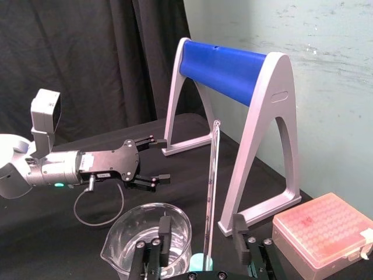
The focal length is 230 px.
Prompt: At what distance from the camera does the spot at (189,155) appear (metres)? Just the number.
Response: 0.599

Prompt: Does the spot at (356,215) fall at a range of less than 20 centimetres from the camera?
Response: Nope

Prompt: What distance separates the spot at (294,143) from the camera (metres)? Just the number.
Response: 0.353

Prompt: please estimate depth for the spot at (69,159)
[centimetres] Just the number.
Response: 37.0

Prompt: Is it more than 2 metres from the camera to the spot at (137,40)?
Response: Nope

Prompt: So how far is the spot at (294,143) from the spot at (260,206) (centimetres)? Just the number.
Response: 13.0

